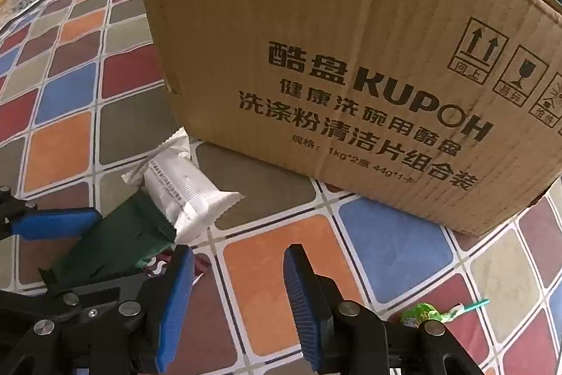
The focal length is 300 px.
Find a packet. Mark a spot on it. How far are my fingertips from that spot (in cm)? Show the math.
Where the fingertips would meet: pixel (241, 254), depth: about 12.9 cm
Packet: pixel (179, 189), depth: about 16.1 cm
Ahead = object depth - fingertip depth = 16.1 - 12.9 = 3.2 cm
Right of the fingertips: about -3.4 cm
Down from the fingertips: about -2.7 cm
Distance = sqrt(ahead^2 + right^2 + down^2) = sqrt(3.2^2 + (-3.4)^2 + (-2.7)^2) = 5.4 cm
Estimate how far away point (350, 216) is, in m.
0.173
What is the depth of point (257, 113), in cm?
15.2
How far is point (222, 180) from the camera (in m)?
0.192
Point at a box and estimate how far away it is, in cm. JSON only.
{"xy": [350, 46], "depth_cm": 9.6}
